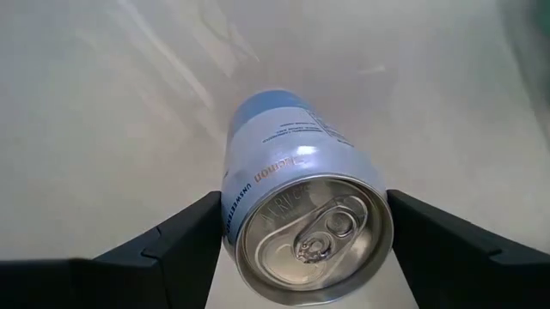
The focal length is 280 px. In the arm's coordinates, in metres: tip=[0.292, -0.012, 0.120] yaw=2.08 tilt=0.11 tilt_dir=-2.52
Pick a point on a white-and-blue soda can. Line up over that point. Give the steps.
White-and-blue soda can: at (308, 224)
Going straight down, the gripper lands at: (306, 202)
Gap right in the image ~ -0.001 m
Gap up in the image ~ 0.000 m
Image right, in the arm's axes = (cos(yaw), sin(yaw)) = (cos(2.08), sin(2.08)) = (-0.487, 0.873)
Image up, in the arm's axes = (-sin(yaw), cos(yaw)) = (-0.873, -0.487)
Move = gap right * image right + gap up * image up = -0.001 * (-0.487, 0.873) + 0.000 * (-0.873, -0.487) = (0.000, -0.001) m
New position = tip + move = (0.292, -0.012) + (0.000, -0.001) = (0.292, -0.013) m
Distance to move = sqrt(0.000**2 + (-0.001)**2) = 0.001 m
Lined up before moving (within 0.02 m)? 0.001 < 0.02, so yes
